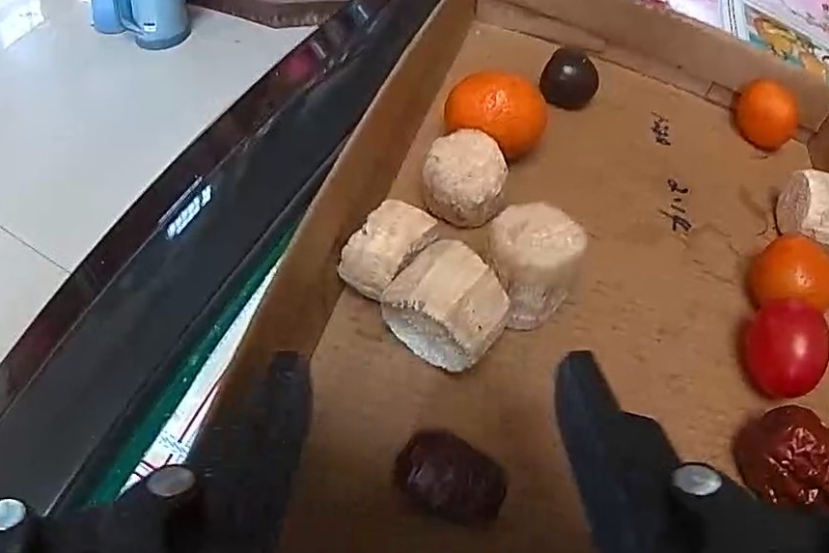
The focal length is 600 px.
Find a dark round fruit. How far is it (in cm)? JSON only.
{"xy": [568, 78], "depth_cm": 23.5}
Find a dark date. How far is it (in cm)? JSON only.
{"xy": [450, 477], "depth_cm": 12.9}
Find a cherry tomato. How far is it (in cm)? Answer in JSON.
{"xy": [786, 346], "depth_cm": 15.3}
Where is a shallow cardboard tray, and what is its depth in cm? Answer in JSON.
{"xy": [708, 158], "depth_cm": 24.2}
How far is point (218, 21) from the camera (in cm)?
151.6
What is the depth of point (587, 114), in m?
0.245
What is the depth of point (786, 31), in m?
0.377
